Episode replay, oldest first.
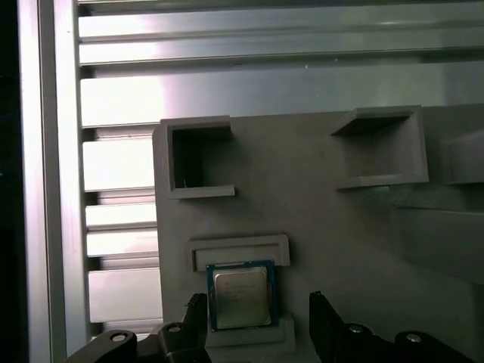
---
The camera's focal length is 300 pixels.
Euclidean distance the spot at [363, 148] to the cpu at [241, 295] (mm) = 114
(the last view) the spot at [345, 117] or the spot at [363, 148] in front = spot at [345, 117]
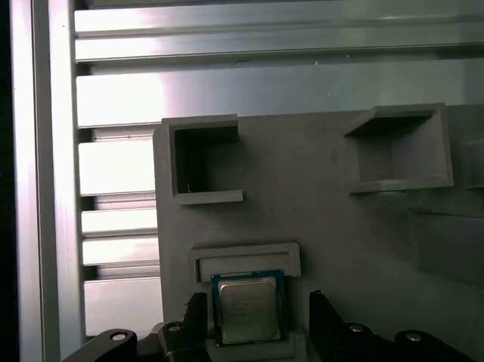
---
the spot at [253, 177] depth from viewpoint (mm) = 169
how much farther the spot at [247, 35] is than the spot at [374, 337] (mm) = 76
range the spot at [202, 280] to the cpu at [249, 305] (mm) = 27
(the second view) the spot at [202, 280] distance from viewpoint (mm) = 156
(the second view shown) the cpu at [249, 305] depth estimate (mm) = 151
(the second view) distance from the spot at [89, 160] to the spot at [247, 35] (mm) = 120
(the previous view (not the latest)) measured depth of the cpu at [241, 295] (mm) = 163
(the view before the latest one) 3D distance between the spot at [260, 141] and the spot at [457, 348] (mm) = 174
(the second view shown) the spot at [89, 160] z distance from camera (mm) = 174
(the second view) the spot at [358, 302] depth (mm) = 167
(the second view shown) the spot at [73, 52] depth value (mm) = 177
